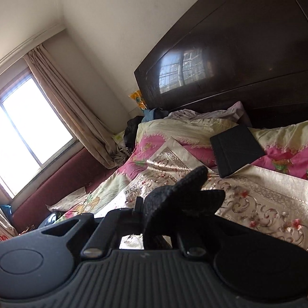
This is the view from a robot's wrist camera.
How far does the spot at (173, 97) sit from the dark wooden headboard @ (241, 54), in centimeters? 61.5 centimeters
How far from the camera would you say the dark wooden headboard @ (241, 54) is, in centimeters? 52.4 centimeters
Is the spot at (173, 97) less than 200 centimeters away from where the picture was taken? yes
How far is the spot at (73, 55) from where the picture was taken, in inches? 79.3 inches
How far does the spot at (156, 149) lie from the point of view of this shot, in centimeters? 87.1 centimeters
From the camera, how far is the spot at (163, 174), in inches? 30.0 inches
